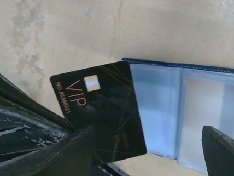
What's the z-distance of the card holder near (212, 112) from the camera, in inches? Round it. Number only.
8
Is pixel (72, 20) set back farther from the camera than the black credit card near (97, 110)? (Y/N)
Y
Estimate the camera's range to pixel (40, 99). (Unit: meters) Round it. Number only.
0.42
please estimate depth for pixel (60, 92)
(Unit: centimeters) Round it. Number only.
17
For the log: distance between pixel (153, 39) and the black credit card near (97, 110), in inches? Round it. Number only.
4
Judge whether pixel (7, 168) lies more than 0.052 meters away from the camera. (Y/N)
Y
